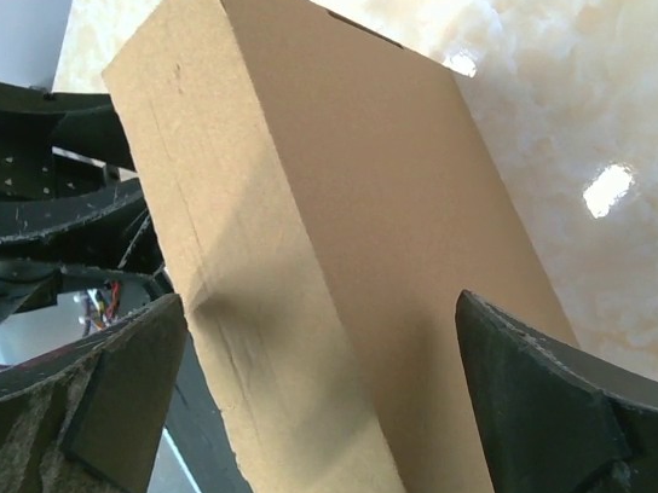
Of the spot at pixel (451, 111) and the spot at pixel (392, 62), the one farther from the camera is the spot at pixel (451, 111).
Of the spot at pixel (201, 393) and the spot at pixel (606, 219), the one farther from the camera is the spot at pixel (201, 393).
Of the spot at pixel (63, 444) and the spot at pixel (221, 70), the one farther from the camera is the spot at pixel (221, 70).
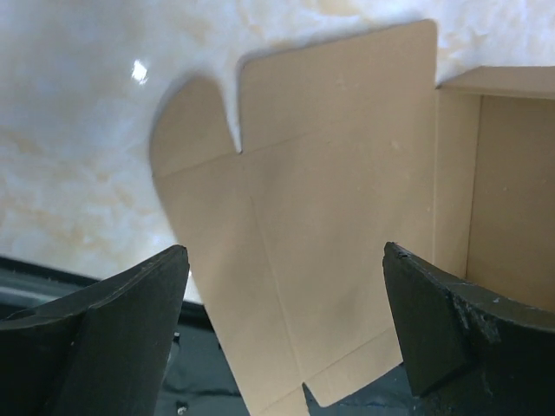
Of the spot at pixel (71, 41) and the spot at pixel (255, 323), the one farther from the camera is the spot at pixel (255, 323).
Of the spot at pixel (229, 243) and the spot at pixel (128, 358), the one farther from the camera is the spot at pixel (229, 243).
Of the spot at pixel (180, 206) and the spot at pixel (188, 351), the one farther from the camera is the spot at pixel (188, 351).
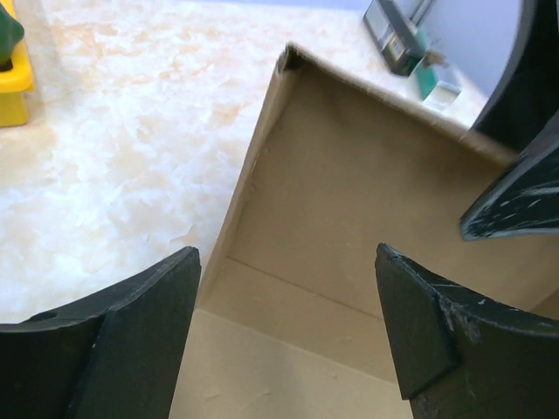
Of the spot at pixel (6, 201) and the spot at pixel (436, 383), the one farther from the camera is the spot at pixel (6, 201).
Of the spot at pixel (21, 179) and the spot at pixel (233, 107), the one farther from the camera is the spot at pixel (233, 107).
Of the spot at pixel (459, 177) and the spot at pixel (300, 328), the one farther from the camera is the spot at pixel (300, 328).
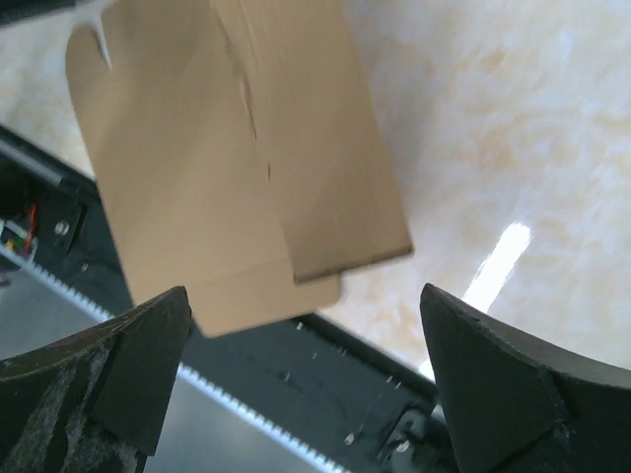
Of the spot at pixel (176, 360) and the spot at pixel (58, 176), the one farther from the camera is the spot at pixel (58, 176).
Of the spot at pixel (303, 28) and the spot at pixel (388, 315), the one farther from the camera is the spot at pixel (388, 315).
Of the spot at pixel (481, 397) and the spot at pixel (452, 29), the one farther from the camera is the spot at pixel (452, 29).
